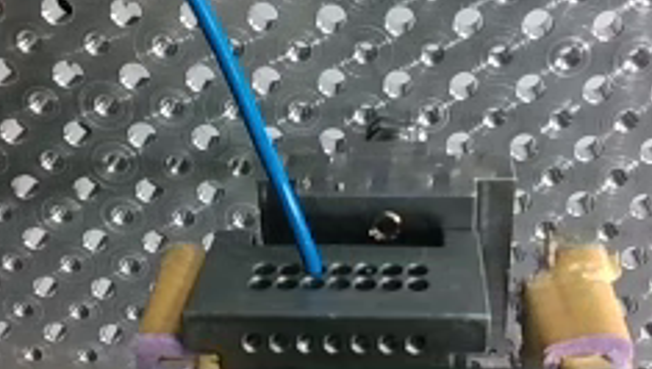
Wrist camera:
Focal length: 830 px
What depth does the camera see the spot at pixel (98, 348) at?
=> around 312 mm
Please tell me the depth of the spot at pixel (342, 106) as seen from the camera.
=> around 256 mm
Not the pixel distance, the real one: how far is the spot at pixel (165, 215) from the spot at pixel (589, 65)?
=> around 144 mm
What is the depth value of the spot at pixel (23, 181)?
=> around 279 mm
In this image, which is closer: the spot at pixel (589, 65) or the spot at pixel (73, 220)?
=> the spot at pixel (589, 65)
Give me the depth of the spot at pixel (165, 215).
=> around 281 mm
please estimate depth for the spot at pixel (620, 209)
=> around 265 mm
